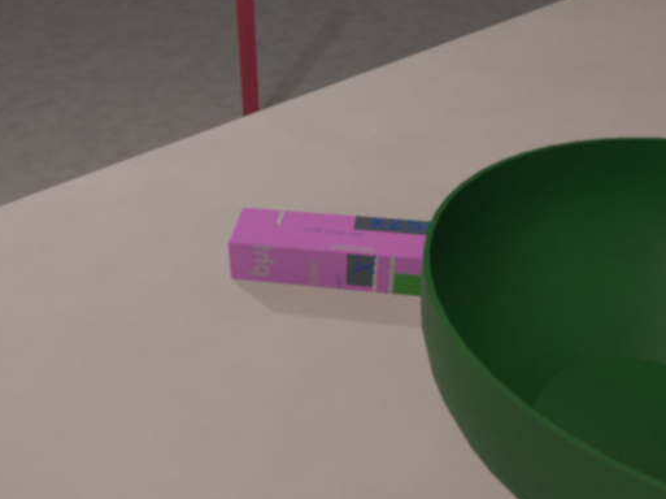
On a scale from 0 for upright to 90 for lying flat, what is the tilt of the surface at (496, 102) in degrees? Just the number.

90

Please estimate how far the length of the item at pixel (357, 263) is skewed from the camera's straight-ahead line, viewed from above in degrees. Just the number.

83

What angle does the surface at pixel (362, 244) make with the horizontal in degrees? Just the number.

0

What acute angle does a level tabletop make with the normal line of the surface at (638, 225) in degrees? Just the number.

24

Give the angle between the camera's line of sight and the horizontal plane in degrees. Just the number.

35

